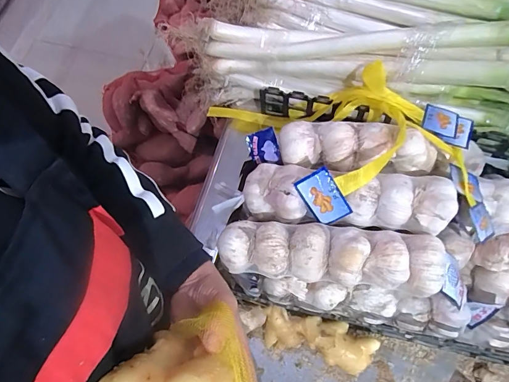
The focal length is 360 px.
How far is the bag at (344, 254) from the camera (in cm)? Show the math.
Endpoints: (216, 244), (445, 269)
Actual size ≈ 24.6 cm
Apparent size = sqrt((445 - 216)^2 + (269 - 244)^2) = 230 px
Distance from the camera = focal length * actual size / apparent size = 360 * 24.6 / 230 = 38.5 cm
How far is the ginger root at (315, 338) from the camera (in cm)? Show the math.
Endpoints: (264, 320), (373, 357)
Actual size ≈ 15.2 cm
Apparent size = sqrt((373 - 264)^2 + (357 - 320)^2) = 115 px
Distance from the camera = focal length * actual size / apparent size = 360 * 15.2 / 115 = 47.6 cm
